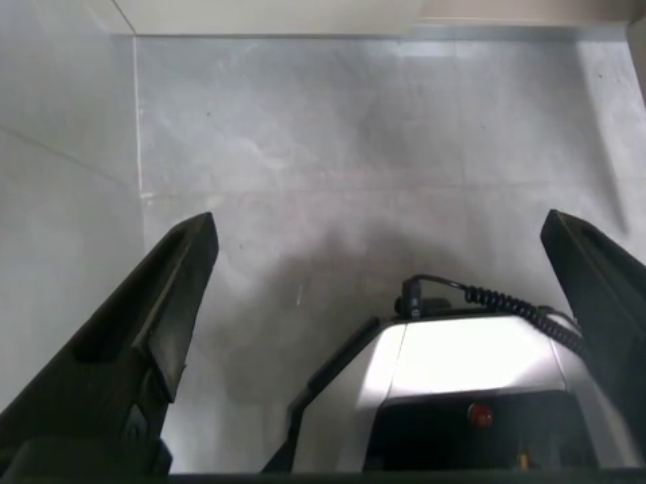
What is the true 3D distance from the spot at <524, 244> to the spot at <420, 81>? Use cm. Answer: Close to 35.1 centimeters.
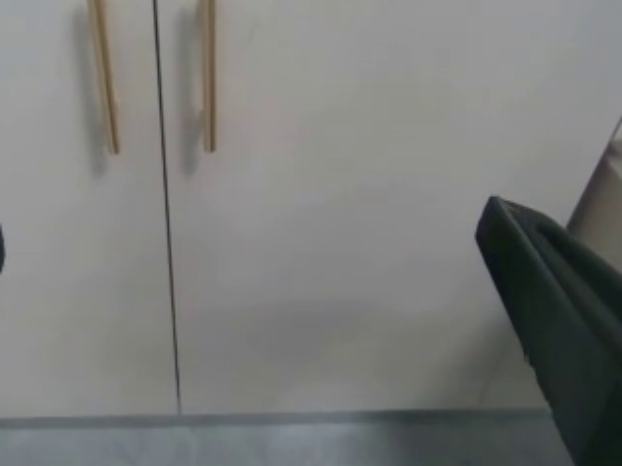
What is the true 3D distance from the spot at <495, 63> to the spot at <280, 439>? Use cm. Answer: Close to 61.2 centimeters.
